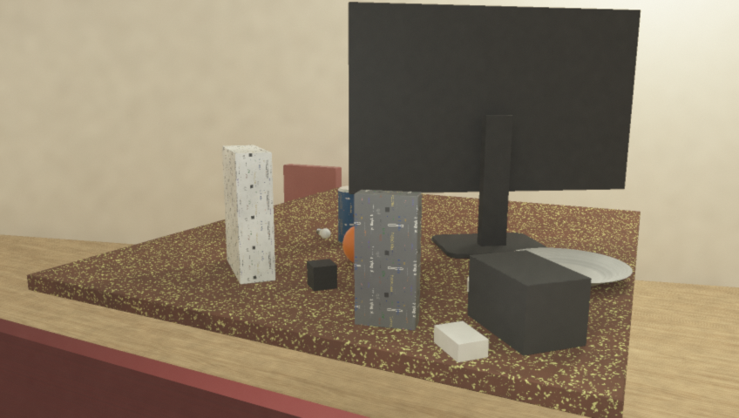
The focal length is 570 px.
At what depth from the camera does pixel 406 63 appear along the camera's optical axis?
1.13 metres

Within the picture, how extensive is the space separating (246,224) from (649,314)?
2297mm

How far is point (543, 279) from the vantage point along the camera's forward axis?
715 mm

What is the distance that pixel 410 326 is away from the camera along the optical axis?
30.87 inches

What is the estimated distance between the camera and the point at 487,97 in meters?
1.16

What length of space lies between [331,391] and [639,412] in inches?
39.07

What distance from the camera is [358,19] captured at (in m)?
1.10

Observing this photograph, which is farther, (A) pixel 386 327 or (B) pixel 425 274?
(B) pixel 425 274

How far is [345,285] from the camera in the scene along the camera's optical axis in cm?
97.4

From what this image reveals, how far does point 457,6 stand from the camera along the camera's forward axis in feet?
3.68

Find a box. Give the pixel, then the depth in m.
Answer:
[529,301], 0.695 m

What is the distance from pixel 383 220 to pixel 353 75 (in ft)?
1.48

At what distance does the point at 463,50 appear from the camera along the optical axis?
1139 mm

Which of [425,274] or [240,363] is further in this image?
[240,363]

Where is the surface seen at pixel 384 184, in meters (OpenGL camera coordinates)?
(0.031, 0.051, -1.169)

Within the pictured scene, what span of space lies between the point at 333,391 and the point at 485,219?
1025mm

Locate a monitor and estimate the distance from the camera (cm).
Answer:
(489, 104), 116.7 cm

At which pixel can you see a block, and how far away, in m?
(322, 274), 0.942 m

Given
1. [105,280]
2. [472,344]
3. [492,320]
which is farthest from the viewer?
[105,280]

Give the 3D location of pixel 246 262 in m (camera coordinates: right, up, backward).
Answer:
(-0.210, -0.091, -0.972)
